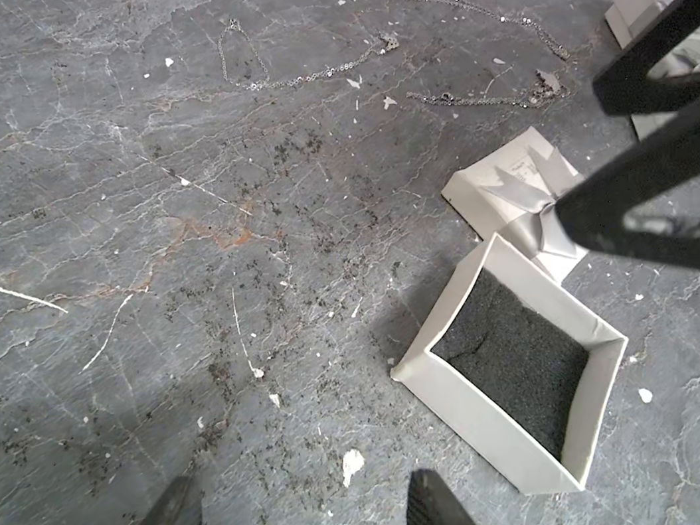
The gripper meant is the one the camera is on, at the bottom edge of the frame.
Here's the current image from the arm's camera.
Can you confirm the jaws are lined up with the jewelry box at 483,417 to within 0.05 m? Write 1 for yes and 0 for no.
0
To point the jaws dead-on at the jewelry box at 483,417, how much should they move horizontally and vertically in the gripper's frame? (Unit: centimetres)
right 6.9, then down 4.3
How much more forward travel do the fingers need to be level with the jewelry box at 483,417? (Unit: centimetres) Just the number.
6.4
